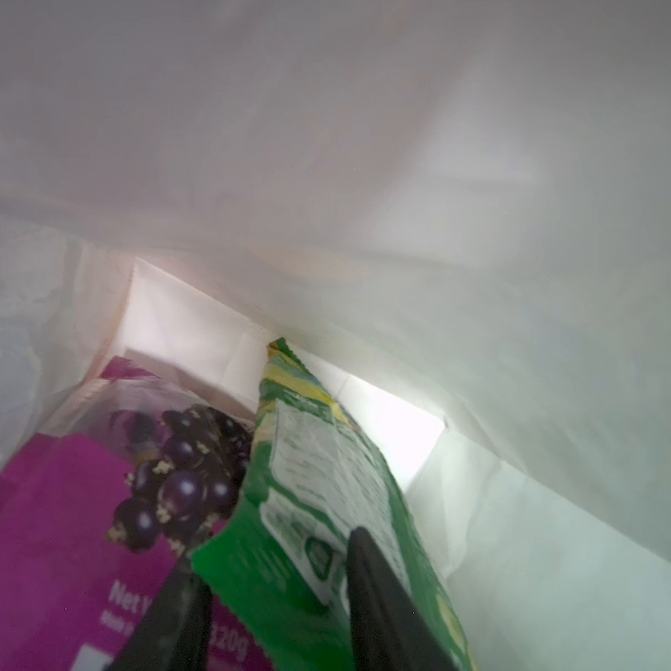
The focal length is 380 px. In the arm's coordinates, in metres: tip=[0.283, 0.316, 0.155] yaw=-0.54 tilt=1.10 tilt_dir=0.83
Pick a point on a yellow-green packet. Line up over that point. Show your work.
Yellow-green packet: pixel (305, 477)
Where the gripper would land: (283, 546)
Offset right in the image ~ 0.008 m
Offset up in the image ~ 0.018 m
Image right, in the arm's axes = (cos(yaw), sin(yaw)) = (cos(-0.54), sin(-0.54)) = (0.858, -0.514)
Image up, in the arm's axes = (-sin(yaw), cos(yaw)) = (0.514, 0.858)
Move = offset right * image right + offset up * image up = 0.008 * (0.858, -0.514) + 0.018 * (0.514, 0.858) = (0.016, 0.011) m
Target = tip + move = (0.283, 0.316) + (0.016, 0.011) = (0.299, 0.327) m
Distance to move = sqrt(0.016**2 + 0.011**2) = 0.019 m
Lined up before moving (within 0.02 m)? 0.019 < 0.02, so yes
